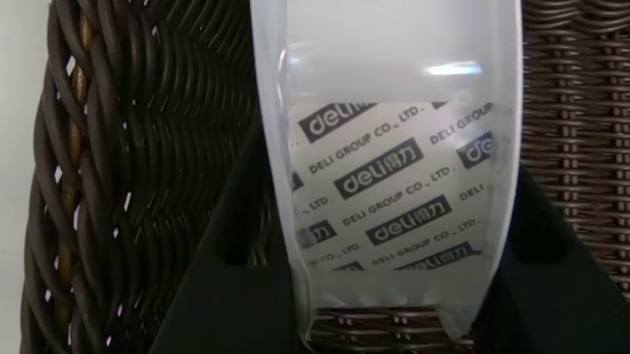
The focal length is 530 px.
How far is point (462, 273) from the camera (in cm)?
8.3
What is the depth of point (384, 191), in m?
0.079
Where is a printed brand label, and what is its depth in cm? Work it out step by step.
Pixel: (404, 154)
Endpoints: (338, 191), (419, 147)
Size in the image = sqrt((419 - 338)**2 + (191 - 147)**2) = 92 px
Real size ~ 1.4 cm
Distance from the camera = focal length * real size / size in the image = 530 * 1.4 / 92 = 8.1 cm
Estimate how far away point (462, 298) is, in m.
0.086
